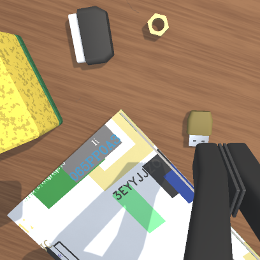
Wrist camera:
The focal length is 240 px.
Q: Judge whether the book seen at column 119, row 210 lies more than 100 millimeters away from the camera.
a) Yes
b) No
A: a)
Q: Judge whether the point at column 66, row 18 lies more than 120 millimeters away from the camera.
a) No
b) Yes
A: b)
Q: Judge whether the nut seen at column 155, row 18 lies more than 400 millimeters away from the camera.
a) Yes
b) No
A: b)
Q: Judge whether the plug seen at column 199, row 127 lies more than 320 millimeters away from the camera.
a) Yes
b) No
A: b)
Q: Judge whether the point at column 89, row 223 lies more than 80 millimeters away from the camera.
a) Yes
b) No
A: a)
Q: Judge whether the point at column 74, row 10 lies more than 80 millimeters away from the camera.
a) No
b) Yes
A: b)
